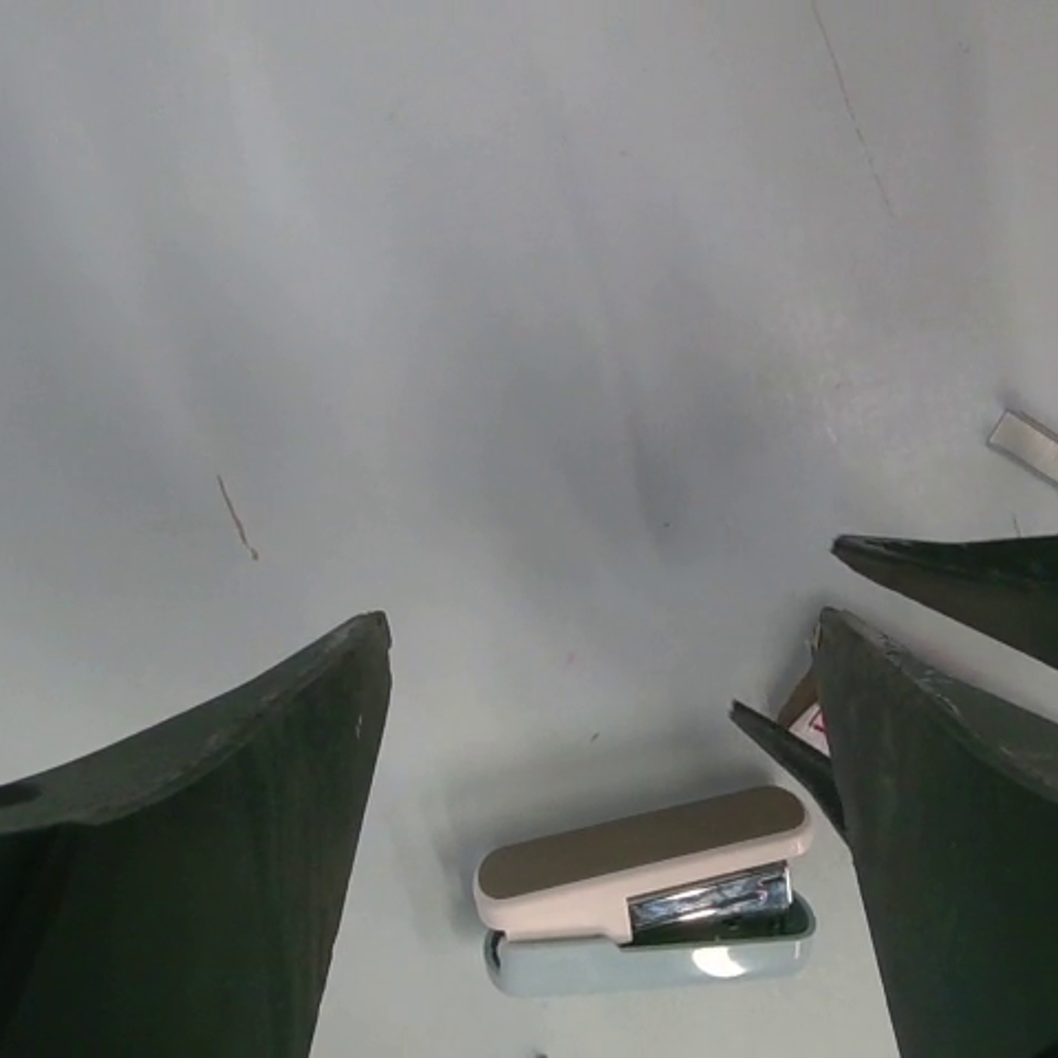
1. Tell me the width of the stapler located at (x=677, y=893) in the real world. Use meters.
~0.051 meters
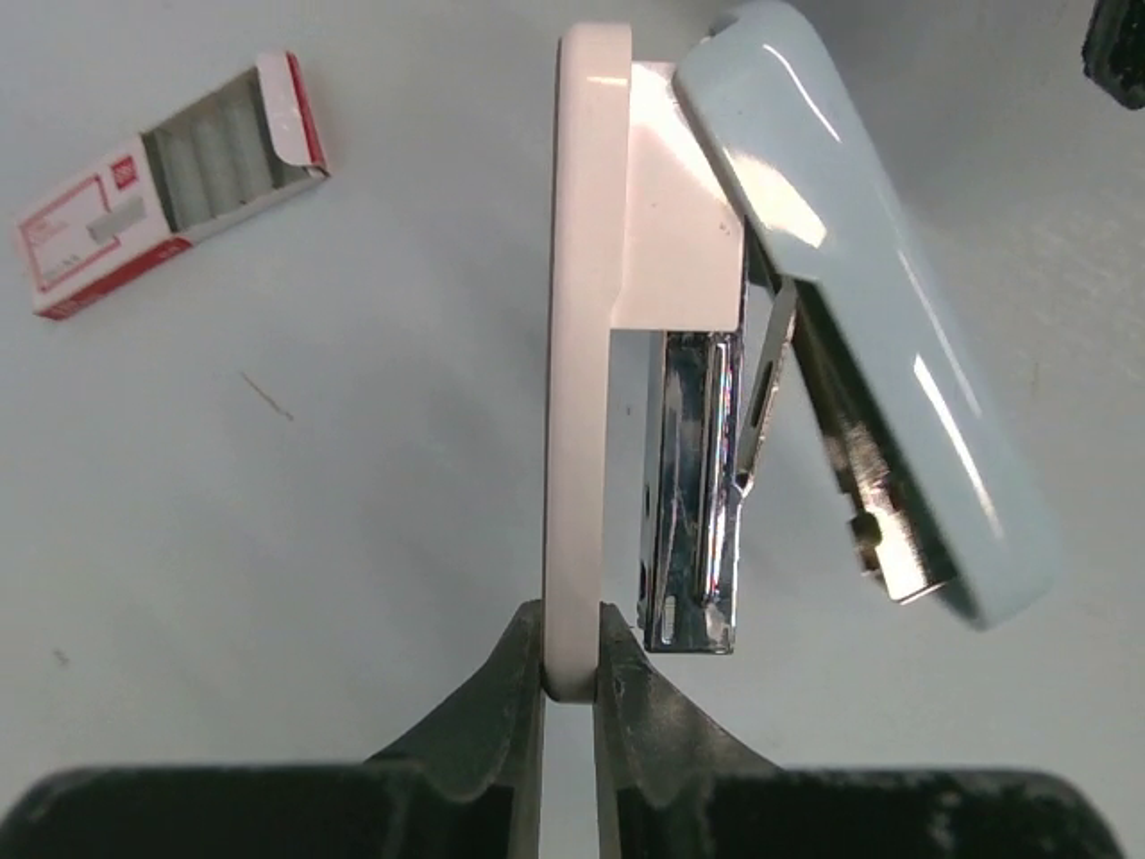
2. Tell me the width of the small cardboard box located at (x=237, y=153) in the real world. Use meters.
~0.040 meters
